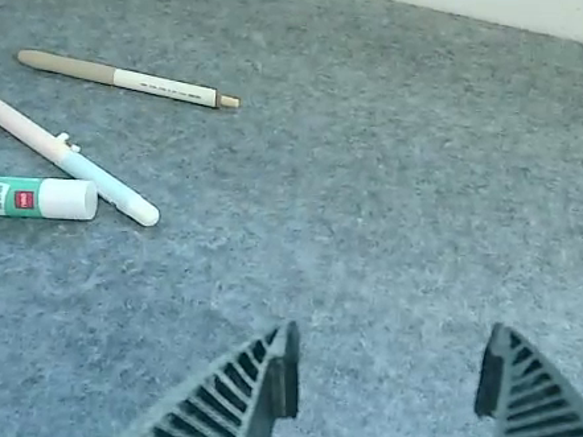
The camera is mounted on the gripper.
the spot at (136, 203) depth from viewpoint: 307 mm
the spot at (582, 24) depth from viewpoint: 464 mm
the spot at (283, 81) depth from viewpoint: 391 mm
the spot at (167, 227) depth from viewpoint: 307 mm
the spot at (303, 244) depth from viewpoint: 307 mm
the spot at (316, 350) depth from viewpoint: 271 mm
